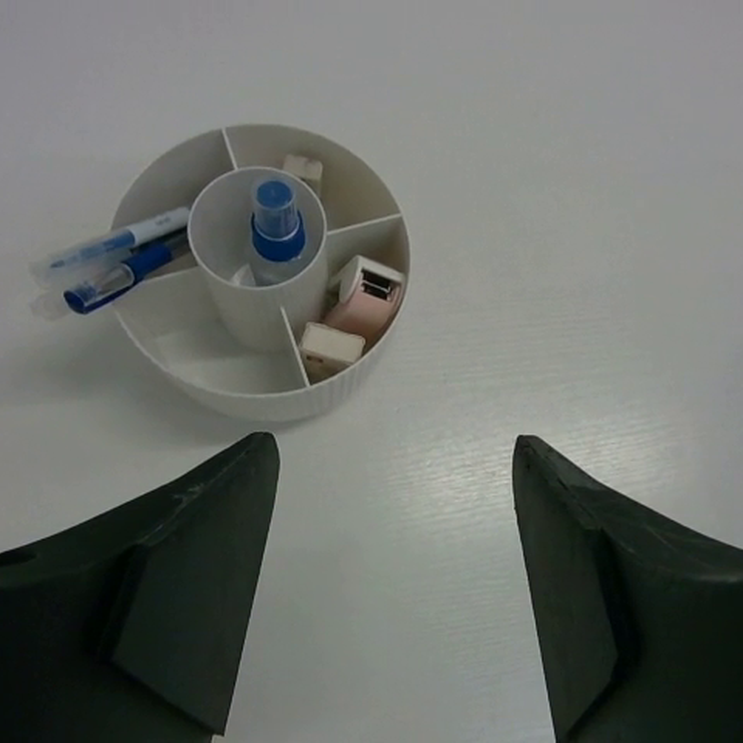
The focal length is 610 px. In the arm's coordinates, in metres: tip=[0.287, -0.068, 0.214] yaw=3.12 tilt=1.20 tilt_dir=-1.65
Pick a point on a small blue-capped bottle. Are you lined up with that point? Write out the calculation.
Small blue-capped bottle: at (276, 223)
Spot straight below the gripper: (355, 519)
Gap right in the image ≈ -0.041 m
Gap up in the image ≈ 0.106 m
Image right, in the arm's axes = (cos(yaw), sin(yaw)) = (cos(3.12), sin(3.12)) = (-1.000, 0.022)
Image up, in the arm's axes = (-sin(yaw), cos(yaw)) = (-0.022, -1.000)
Move = gap right × image right + gap up × image up = -0.041 × (-1.000, 0.022) + 0.106 × (-0.022, -1.000) = (0.039, -0.107) m
New position = tip + move = (0.287, -0.068) + (0.039, -0.107) = (0.326, -0.175) m
Length of the move = √(0.039² + (-0.107)²) = 0.114 m
Lined up (within 0.02 m)? 0.114 ≥ 0.02, so no
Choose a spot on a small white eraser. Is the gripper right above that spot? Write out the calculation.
Small white eraser: at (327, 349)
Spot straight below the gripper: (355, 519)
Gap right in the image ≈ -0.020 m
Gap up in the image ≈ 0.076 m
Image right, in the arm's axes = (cos(yaw), sin(yaw)) = (cos(3.12), sin(3.12)) = (-1.000, 0.022)
Image up, in the arm's axes = (-sin(yaw), cos(yaw)) = (-0.022, -1.000)
Move = gap right × image right + gap up × image up = -0.020 × (-1.000, 0.022) + 0.076 × (-0.022, -1.000) = (0.018, -0.076) m
New position = tip + move = (0.287, -0.068) + (0.018, -0.076) = (0.305, -0.144) m
Length of the move = √(0.018² + (-0.076)²) = 0.078 m
Lined up (within 0.02 m)? 0.078 ≥ 0.02, so no
